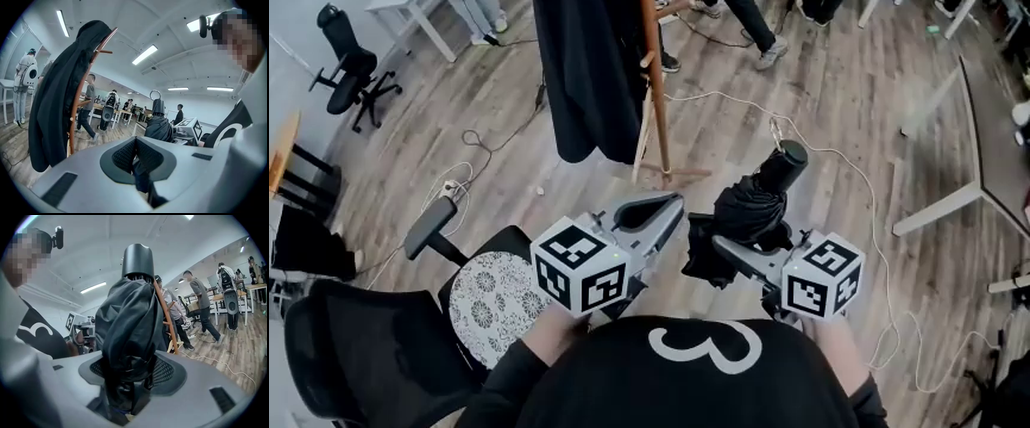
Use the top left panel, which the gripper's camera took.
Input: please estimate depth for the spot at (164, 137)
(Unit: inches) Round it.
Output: The spot at (164, 137) has a depth from the camera of 5 inches.
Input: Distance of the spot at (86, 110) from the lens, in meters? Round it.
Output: The camera sees the spot at (86, 110) at a depth of 1.24 meters.
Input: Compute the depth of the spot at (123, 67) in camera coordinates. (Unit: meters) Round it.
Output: The depth of the spot at (123, 67) is 3.21 meters.
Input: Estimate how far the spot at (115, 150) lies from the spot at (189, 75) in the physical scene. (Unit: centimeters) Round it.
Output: The vector from the spot at (189, 75) to the spot at (115, 150) has a length of 402 centimeters.
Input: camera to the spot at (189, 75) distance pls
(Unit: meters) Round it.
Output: The estimated depth of the spot at (189, 75) from the camera is 2.41 meters.
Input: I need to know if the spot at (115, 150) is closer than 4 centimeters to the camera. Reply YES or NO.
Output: NO
